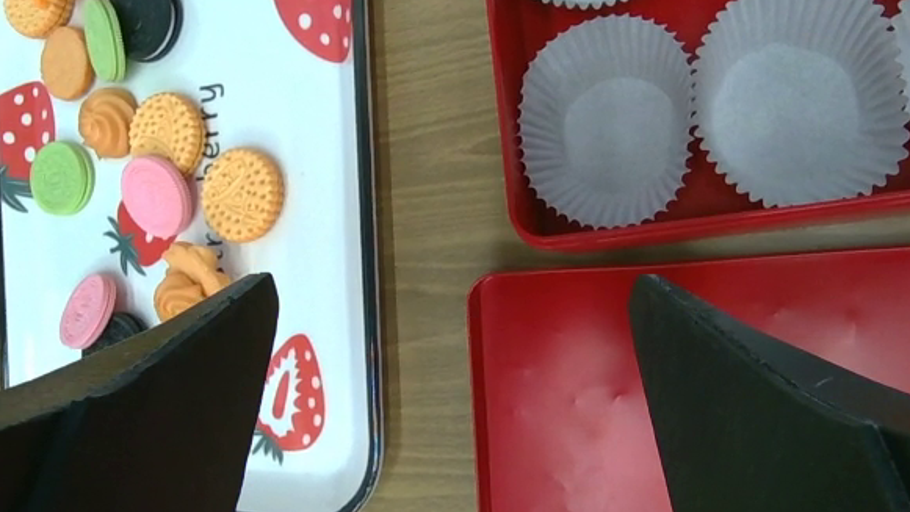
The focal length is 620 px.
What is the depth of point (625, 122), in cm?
24.1
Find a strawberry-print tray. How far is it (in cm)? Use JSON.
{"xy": [270, 55], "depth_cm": 31.9}
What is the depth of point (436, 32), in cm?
28.9
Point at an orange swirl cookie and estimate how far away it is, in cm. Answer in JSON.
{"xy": [108, 107], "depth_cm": 34.6}
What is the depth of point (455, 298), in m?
0.283
